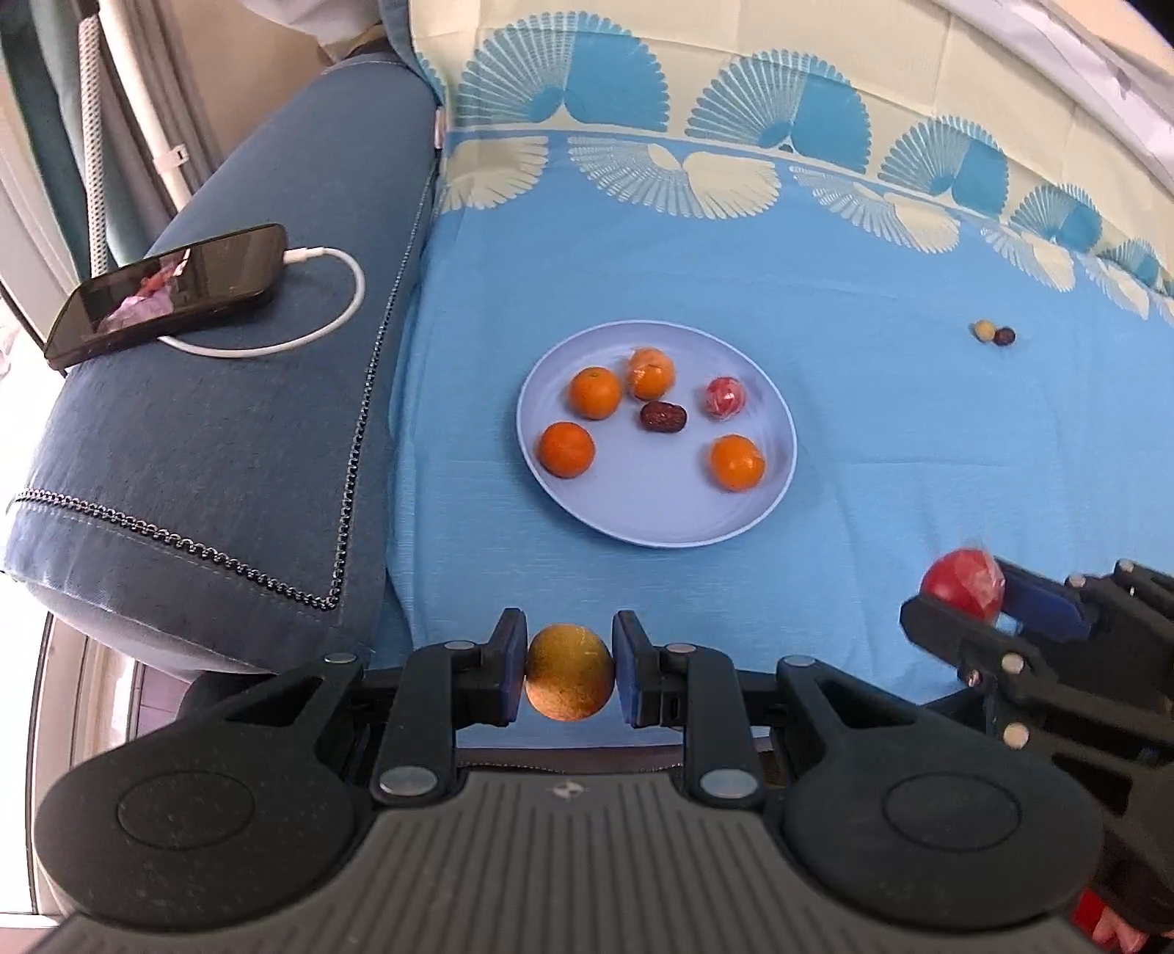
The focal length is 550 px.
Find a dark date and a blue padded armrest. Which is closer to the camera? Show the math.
Dark date: at (662, 417), depth ≈ 39.1 cm
Blue padded armrest: at (221, 456), depth ≈ 22.5 cm
Depths: 22.5 < 39.1
Answer: blue padded armrest
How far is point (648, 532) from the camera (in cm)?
35.9
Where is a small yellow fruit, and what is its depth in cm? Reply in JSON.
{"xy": [982, 331], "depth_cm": 48.2}
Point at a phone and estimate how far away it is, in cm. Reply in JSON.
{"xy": [169, 294], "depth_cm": 23.4}
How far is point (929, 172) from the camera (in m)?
0.603
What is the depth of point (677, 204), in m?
0.571
